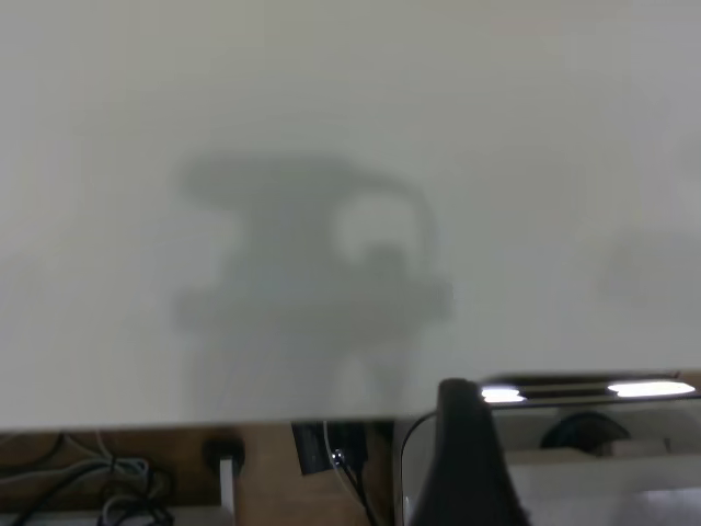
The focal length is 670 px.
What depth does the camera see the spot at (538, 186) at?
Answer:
390 millimetres
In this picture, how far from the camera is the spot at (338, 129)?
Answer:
380 millimetres
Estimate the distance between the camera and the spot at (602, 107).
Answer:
388 millimetres
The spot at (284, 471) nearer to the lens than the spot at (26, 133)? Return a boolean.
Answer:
false
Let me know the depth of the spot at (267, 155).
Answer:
379 millimetres
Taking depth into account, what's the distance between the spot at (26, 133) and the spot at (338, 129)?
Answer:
170 millimetres
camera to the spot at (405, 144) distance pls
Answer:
383 millimetres
